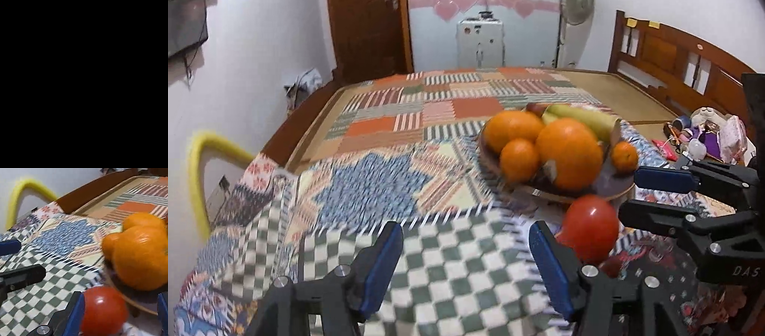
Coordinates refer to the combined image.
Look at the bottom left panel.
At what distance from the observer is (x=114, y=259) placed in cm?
17.1

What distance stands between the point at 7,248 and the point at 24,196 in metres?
1.26

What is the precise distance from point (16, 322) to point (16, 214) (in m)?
1.26

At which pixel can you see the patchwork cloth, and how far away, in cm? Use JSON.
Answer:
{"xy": [56, 241], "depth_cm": 34.0}

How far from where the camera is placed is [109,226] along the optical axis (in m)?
0.34

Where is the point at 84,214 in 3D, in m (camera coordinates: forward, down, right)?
(0.880, -0.189, 0.001)

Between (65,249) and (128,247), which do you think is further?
(65,249)

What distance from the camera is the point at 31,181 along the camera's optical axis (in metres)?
1.29

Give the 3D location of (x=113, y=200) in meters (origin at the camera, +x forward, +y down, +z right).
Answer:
(0.954, -0.291, 0.160)

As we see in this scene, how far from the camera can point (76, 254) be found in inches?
11.51

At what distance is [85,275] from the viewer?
9.54 inches

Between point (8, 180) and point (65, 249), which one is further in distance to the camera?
point (8, 180)

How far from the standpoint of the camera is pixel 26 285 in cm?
15.0

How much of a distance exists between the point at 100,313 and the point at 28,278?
0.236ft

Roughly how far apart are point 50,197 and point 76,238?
1263 millimetres

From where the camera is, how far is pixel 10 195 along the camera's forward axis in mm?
1234

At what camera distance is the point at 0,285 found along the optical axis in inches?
5.12

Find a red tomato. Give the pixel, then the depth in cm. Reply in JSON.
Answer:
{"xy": [103, 312], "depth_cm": 13.7}

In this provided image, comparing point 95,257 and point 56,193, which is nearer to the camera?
point 95,257
